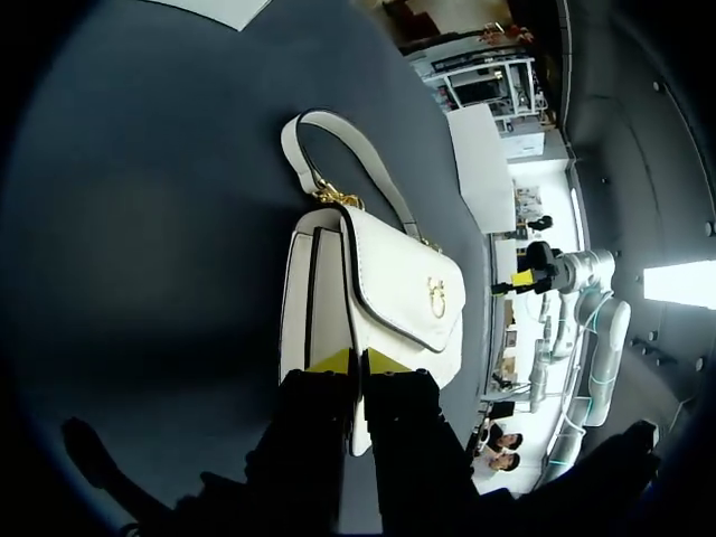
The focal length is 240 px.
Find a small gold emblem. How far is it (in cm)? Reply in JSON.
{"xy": [436, 285], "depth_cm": 17.3}
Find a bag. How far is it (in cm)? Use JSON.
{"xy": [369, 285], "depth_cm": 11.6}
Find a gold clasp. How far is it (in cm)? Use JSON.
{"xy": [327, 195], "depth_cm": 16.0}
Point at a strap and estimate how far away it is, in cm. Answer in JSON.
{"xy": [327, 120], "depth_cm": 16.7}
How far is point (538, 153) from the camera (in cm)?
346.3
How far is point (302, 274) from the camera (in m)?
0.139
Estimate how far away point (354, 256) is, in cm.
11.5
